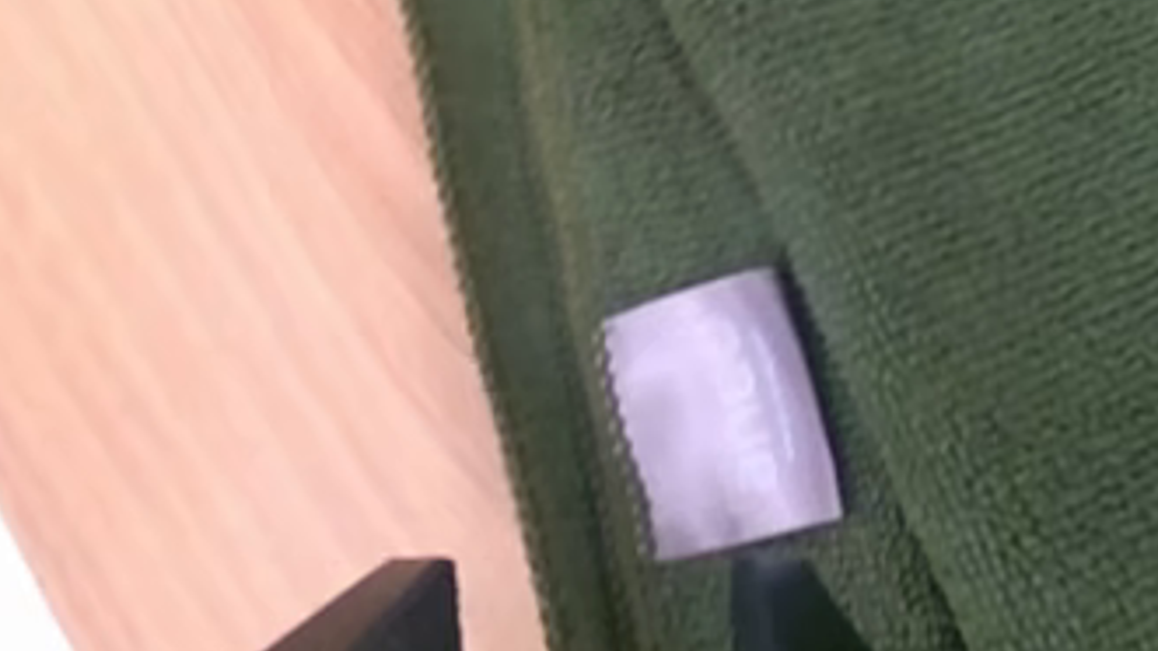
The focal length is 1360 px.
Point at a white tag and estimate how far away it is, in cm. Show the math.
Location: (718, 418)
Opposite edges: (627, 443), (819, 389)
Apparent span = √((819 − 627)² + (443 − 389)²) = 199 px
Real span ≈ 2.4 cm
Distance = focal length × real span / apparent span = 1360 × 2.4 / 199 = 16.4 cm
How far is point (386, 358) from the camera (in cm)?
18.2
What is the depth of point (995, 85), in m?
0.164
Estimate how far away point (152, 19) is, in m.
0.194
